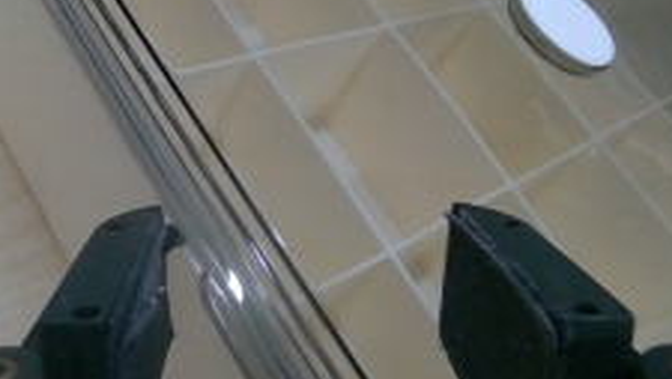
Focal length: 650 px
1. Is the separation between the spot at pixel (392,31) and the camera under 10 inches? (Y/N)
Y
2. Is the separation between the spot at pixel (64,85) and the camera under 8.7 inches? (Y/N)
Y
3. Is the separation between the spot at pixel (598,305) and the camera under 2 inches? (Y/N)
N
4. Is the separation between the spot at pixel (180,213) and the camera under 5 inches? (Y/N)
Y
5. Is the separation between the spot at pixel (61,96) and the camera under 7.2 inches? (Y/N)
Y
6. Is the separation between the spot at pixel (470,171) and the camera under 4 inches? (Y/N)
N
